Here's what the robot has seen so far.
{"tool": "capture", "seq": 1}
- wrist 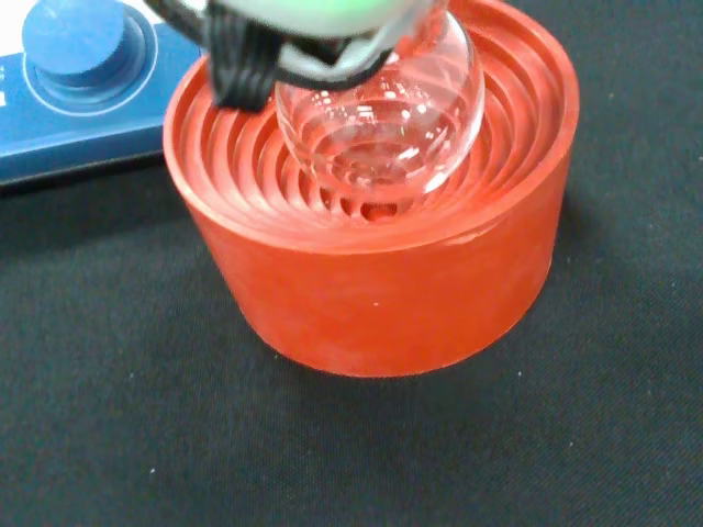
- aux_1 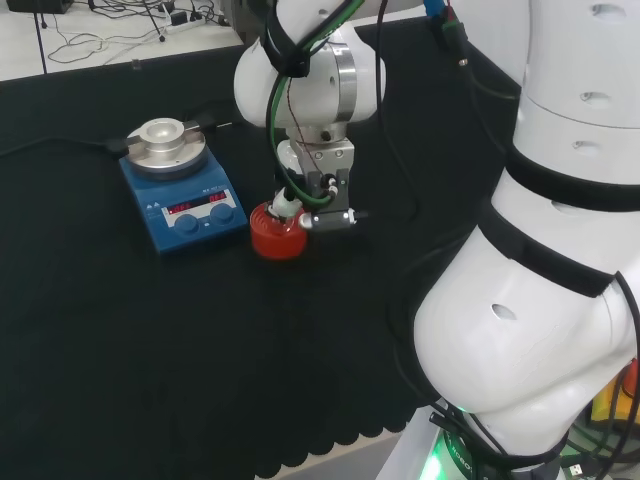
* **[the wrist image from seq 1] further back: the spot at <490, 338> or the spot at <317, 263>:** spot at <490, 338>
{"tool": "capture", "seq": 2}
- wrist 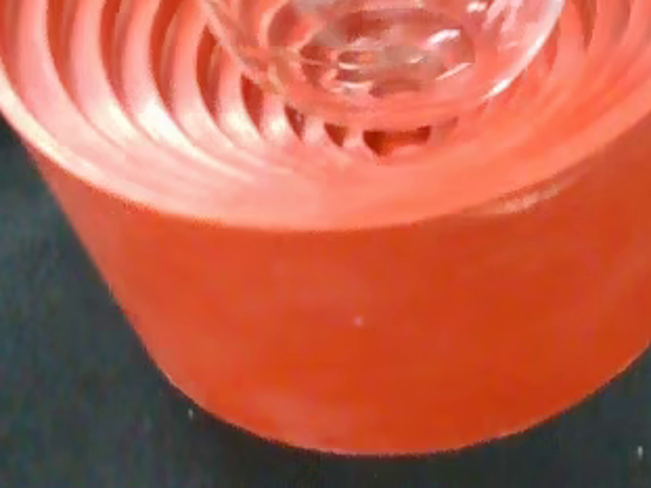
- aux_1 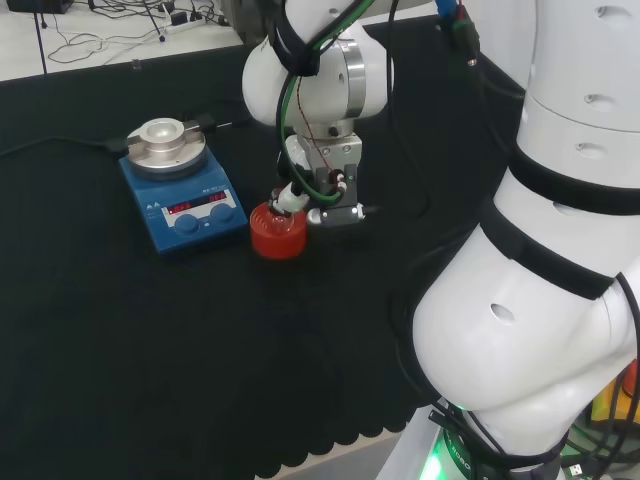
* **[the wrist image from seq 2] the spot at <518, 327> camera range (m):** 0.15
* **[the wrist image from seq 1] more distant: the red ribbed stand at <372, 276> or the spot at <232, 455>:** spot at <232, 455>
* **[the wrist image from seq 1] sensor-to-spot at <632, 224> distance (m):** 0.19
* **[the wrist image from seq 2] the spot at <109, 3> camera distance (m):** 0.17
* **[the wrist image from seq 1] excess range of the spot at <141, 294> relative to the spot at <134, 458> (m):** 0.03
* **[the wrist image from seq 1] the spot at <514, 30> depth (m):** 0.17
